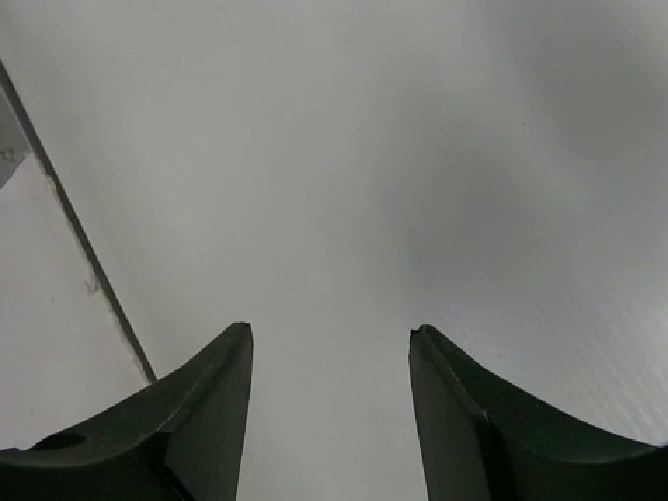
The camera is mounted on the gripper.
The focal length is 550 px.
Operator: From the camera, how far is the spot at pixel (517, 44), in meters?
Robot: Around 0.266 meters
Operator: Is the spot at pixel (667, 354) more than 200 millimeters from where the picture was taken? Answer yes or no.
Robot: Yes
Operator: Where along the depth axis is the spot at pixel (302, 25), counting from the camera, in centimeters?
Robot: Around 32.0 centimeters
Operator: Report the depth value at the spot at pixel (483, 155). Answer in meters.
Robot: Around 0.280 meters
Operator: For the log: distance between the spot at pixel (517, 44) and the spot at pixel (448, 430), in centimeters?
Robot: Around 22.3 centimeters
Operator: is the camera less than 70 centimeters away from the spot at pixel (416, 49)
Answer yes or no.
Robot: Yes
